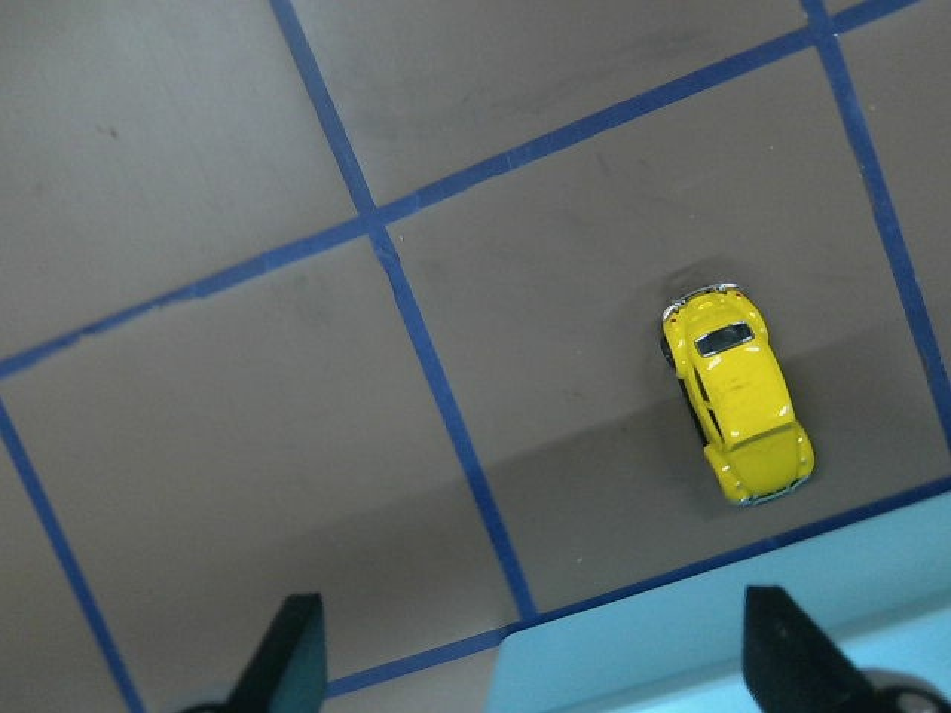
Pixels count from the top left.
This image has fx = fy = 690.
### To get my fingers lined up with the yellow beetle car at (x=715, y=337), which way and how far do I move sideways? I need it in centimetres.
The lateral move that lines the hand up with the yellow beetle car at (x=715, y=337) is 10.1 centimetres right.

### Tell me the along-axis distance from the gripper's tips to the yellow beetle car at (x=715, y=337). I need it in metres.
Along the gripper's pointing direction, the yellow beetle car at (x=715, y=337) lies ahead of the fingertips by 0.176 metres.

